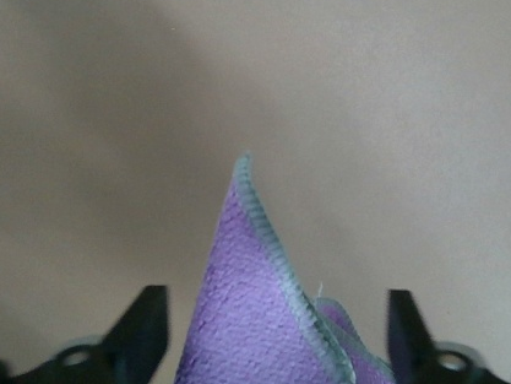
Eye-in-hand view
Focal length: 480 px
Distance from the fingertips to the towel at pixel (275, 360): 31 millimeters.
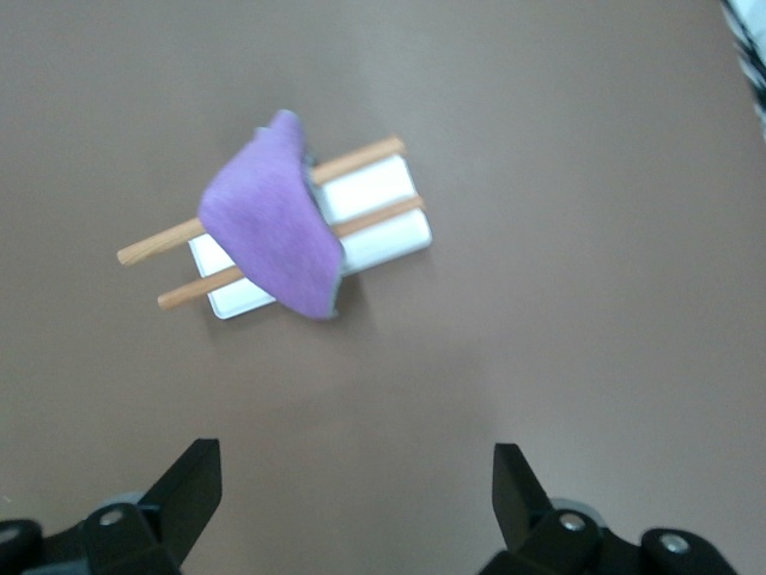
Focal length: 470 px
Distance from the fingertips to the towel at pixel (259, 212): 233 millimeters.
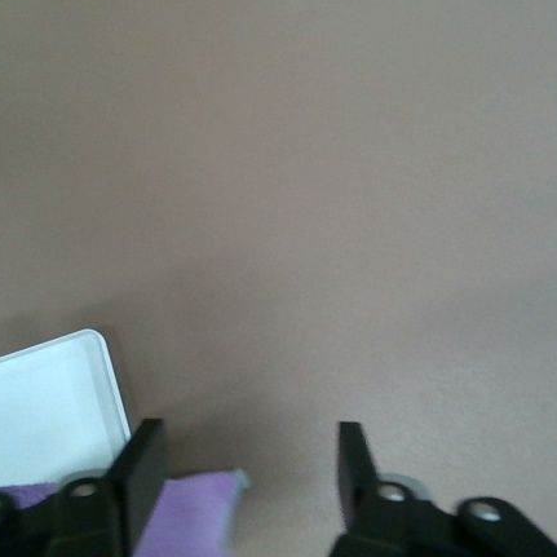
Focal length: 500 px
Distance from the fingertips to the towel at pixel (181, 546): 94 millimeters.
